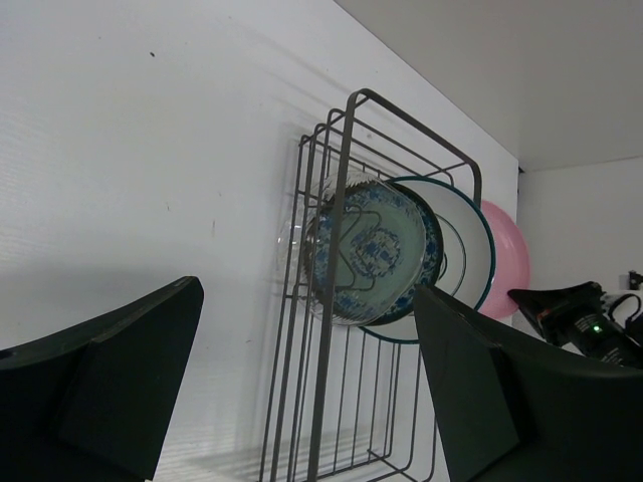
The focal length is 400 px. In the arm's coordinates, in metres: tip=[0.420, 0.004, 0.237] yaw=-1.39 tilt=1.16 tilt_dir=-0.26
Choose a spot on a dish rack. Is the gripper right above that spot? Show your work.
Dish rack: pixel (352, 417)
Spot straight below the gripper: (117, 284)
Offset right in the picture ≈ 0.280 m
Offset up in the picture ≈ -0.163 m
Picture right, in the arm's axes = (cos(yaw), sin(yaw)) = (cos(-1.39), sin(-1.39)) = (0.180, -0.984)
Picture up, in the arm's axes = (-sin(yaw), cos(yaw)) = (0.984, 0.180)
Move = offset right × picture right + offset up × picture up = 0.280 × (0.180, -0.984) + (-0.163) × (0.984, 0.180) = (-0.110, -0.305) m
New position = tip + move = (0.420, 0.004) + (-0.110, -0.305) = (0.310, -0.301) m
Distance to move = √((-0.110)² + (-0.305)²) = 0.324 m
Lined up (within 0.02 m)? 0.324 ≥ 0.02, so no
